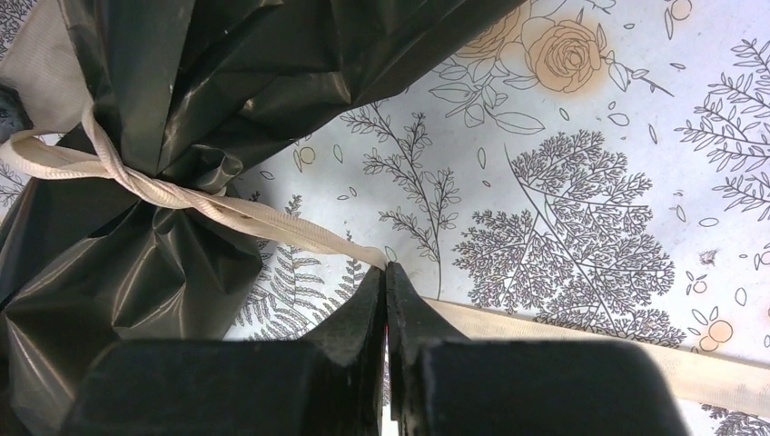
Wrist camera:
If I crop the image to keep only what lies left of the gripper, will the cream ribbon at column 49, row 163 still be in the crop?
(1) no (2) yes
2
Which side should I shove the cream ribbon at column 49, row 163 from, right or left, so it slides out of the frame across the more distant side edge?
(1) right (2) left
2
